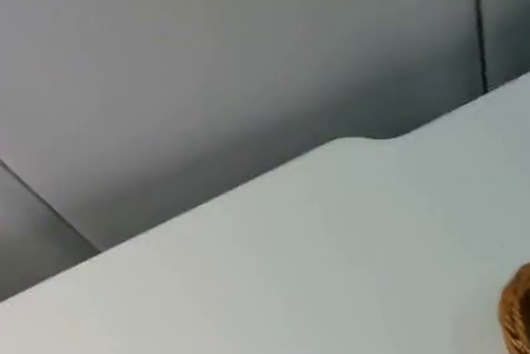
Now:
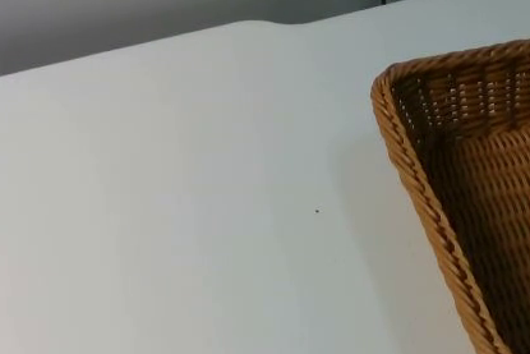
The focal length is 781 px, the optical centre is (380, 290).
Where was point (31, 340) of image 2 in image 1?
out of view
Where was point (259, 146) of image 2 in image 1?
[379, 328]
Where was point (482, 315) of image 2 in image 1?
out of view
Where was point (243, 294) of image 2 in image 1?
out of view
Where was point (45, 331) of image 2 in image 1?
out of view
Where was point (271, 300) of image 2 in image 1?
out of view
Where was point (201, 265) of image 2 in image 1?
out of view
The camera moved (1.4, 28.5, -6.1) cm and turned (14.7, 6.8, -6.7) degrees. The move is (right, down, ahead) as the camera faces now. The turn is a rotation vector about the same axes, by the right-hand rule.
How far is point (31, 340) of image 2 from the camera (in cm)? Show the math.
In image 1: out of view, so can't triangulate
Estimated depth ≈ 50.0 cm
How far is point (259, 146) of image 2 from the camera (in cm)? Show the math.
In image 1: (379, 328)
Lens distortion: small
Corrected for the turn = (379, 328) rotated by (-14.7, -6.8, 6.7) degrees = (266, 531)
Parallax in y = 531 - 146 = 385 px
Pixels from centre = 531 - 290 = 241 px
Depth = (focal length · move down - pixels from centre · move ahead) / parallax = (781 · 28.5 - 241 · (-6.1)) / 385 = (22258.5 - (-1470.1)) / 385 = 23728.6 / 385 = 61.6 cm
